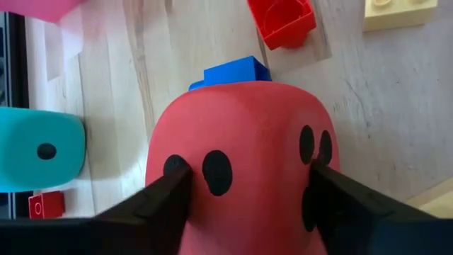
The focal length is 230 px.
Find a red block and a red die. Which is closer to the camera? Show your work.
Red block: pixel (285, 20), depth: about 13.1 cm
Red die: pixel (248, 130), depth: about 7.7 cm
Compare the depths: 7.7 < 13.1
Answer: red die
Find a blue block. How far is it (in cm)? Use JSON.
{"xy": [243, 70], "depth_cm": 13.4}
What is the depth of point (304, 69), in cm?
14.9
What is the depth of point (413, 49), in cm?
12.4
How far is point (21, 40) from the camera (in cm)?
32.1
